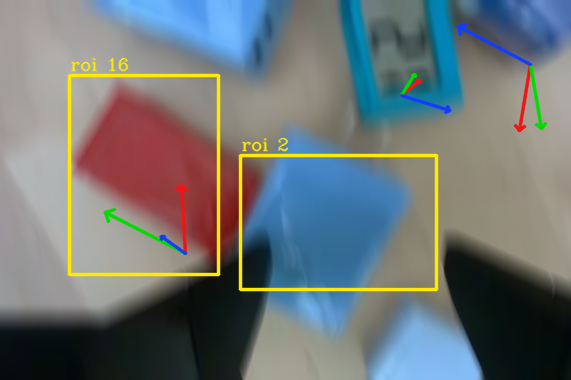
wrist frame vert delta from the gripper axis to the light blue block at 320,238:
Up: 6 millimetres
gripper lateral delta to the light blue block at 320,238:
Left: 11 millimetres
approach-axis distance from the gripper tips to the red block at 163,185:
24 millimetres
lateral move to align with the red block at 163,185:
Left: 70 millimetres
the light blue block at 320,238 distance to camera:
106 millimetres
